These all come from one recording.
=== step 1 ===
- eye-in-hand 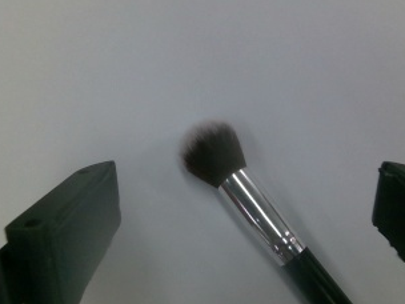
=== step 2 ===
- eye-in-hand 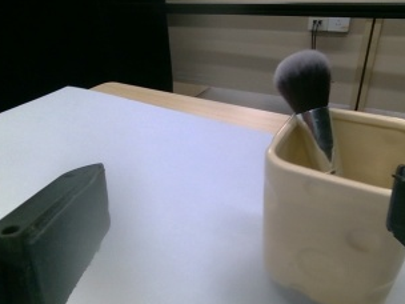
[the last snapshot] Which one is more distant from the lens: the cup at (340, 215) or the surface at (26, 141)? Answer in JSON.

{"estimate": "surface at (26, 141)"}

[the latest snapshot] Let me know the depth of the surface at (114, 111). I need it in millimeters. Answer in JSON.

{"estimate_mm": 501}

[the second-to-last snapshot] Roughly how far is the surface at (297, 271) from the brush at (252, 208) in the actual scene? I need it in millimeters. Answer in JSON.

{"estimate_mm": 36}

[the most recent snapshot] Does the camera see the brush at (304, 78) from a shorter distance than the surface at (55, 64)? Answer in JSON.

{"estimate": true}

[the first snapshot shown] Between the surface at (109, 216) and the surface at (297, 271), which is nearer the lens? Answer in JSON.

{"estimate": "surface at (109, 216)"}

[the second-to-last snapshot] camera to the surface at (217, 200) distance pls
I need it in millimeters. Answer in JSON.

{"estimate_mm": 165}

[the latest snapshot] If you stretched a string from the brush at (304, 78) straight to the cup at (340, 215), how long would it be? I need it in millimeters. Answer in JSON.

{"estimate_mm": 83}

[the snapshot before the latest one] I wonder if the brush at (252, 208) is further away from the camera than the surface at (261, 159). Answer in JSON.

{"estimate": false}

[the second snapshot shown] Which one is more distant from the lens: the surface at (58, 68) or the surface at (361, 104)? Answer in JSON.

{"estimate": "surface at (361, 104)"}

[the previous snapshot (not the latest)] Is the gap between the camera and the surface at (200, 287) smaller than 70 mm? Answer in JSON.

{"estimate": false}

